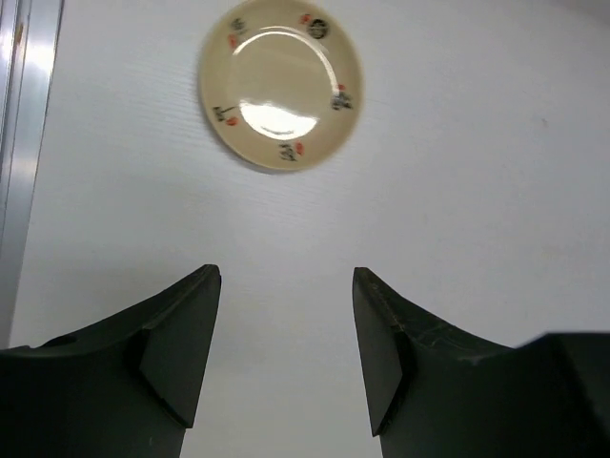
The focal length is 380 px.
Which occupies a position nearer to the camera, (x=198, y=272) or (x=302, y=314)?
(x=198, y=272)

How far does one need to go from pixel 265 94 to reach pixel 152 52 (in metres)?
0.10

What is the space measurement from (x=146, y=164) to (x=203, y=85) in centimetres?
8.4

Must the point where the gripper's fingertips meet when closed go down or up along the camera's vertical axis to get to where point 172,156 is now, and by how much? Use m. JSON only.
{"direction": "up", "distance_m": 0.084}

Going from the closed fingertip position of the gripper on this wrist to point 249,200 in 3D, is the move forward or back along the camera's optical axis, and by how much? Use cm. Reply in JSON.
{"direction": "forward", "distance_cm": 20.6}

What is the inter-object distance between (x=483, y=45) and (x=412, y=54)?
9.2 cm

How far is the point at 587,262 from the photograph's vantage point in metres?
0.50

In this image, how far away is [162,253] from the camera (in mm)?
340

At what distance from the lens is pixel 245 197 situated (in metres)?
0.35

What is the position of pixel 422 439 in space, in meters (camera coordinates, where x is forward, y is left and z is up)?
(0.071, -0.024, -0.039)

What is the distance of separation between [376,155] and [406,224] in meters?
0.08

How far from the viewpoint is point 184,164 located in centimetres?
33.5

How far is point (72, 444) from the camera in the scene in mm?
61

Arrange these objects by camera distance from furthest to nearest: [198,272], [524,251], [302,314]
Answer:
1. [524,251]
2. [302,314]
3. [198,272]

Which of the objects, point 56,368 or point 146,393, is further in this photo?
point 146,393

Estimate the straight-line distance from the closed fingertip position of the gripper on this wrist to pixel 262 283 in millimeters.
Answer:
226

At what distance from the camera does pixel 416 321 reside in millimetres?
89

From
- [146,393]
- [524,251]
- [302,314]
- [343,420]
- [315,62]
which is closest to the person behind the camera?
[146,393]

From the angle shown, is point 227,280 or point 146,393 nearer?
point 146,393

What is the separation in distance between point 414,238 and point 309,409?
0.722ft

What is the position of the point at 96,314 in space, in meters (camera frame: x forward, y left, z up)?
(0.332, 0.180, -0.073)

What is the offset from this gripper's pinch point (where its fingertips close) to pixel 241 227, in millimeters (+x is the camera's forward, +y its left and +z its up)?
(208, 48, 22)

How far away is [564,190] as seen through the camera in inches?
18.41

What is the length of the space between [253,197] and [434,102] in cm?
22.0

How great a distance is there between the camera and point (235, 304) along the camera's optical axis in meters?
0.37

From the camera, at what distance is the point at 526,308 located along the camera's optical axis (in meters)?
0.48

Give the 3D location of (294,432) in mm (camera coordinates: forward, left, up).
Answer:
(406, 3, -218)
